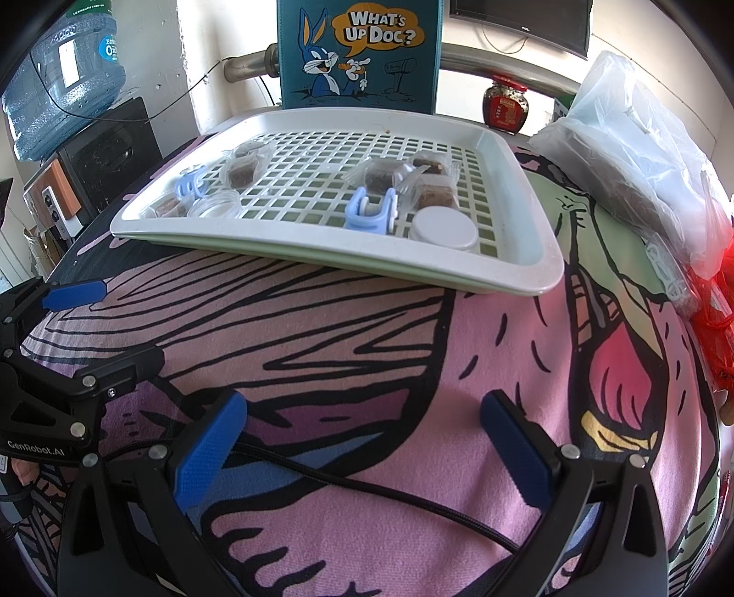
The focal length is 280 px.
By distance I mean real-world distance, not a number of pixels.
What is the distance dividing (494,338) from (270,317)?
0.373 ft

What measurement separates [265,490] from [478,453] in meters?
0.087

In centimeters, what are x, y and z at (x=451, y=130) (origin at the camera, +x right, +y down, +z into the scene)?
(9.7, -19.7, 25.4)

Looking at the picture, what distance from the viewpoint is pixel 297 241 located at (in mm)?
116

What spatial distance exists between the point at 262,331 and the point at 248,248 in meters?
0.042

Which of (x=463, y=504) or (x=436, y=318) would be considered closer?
(x=463, y=504)

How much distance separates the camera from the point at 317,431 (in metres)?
0.105

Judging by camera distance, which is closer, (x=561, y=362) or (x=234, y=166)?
(x=561, y=362)

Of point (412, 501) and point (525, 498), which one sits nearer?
point (525, 498)

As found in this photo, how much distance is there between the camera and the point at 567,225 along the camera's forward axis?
0.632 feet

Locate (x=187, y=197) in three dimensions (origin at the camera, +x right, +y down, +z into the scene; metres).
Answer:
(-0.135, -0.086, 0.173)

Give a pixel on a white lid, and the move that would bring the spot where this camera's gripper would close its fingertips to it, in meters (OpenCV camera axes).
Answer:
(444, 228), offset (0.043, -0.080, 0.015)

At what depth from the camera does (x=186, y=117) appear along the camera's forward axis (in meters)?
0.361

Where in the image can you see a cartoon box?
(360,51)

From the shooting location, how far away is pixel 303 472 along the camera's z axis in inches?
3.73

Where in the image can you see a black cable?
(378, 491)

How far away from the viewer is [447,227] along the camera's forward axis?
0.145m

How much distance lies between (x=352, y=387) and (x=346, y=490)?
0.044m

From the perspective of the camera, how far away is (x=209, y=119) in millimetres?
400

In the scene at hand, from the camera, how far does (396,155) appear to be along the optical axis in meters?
0.233
